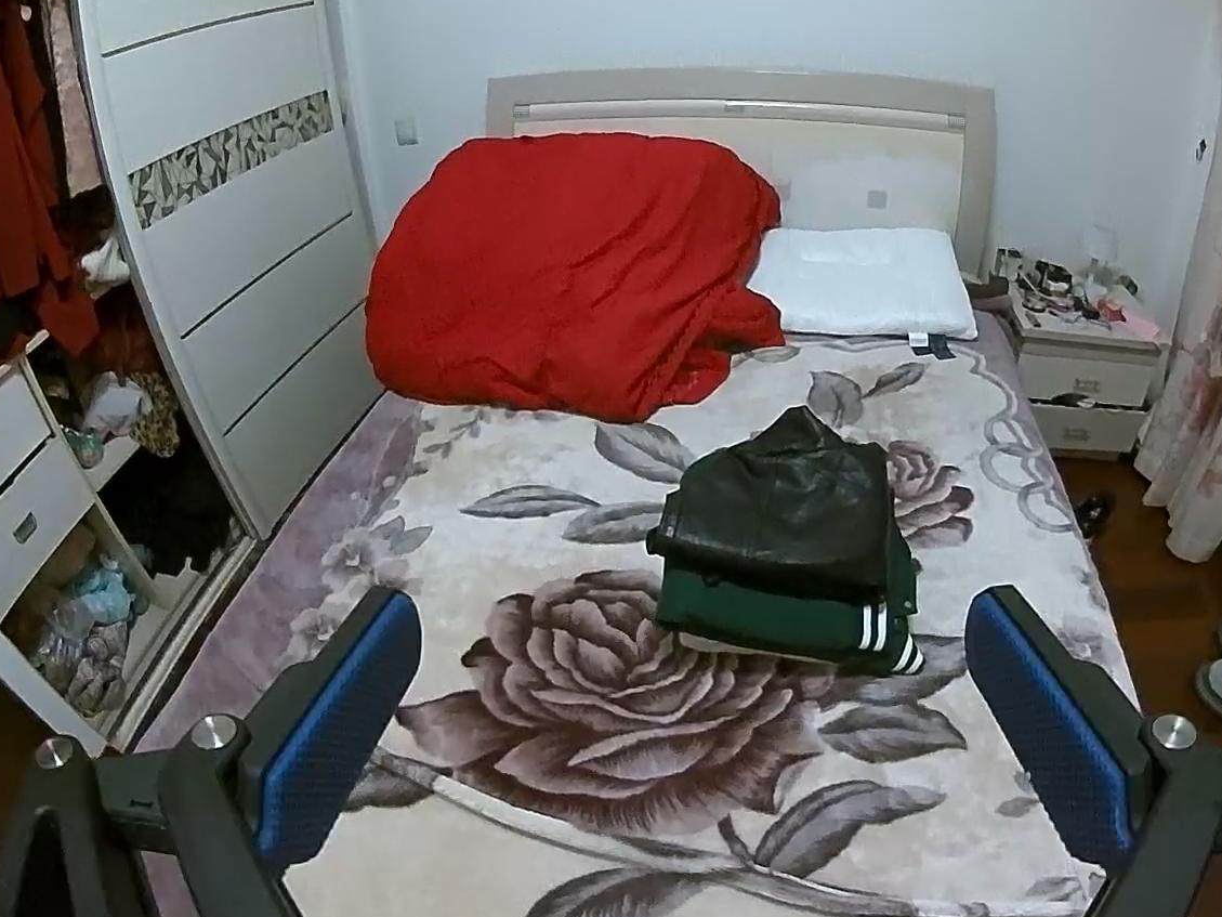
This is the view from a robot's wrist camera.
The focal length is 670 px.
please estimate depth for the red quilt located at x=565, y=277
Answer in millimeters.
Roughly 1344 mm.
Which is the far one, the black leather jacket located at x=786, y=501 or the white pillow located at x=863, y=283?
The white pillow.
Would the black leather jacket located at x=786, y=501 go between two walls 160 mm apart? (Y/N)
N.
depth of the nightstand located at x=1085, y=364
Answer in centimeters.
Roughly 155.9 cm.
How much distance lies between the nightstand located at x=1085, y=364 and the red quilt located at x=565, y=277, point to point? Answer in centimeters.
Roughly 135.2 cm.
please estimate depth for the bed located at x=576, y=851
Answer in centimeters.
Roughly 60.0 cm.
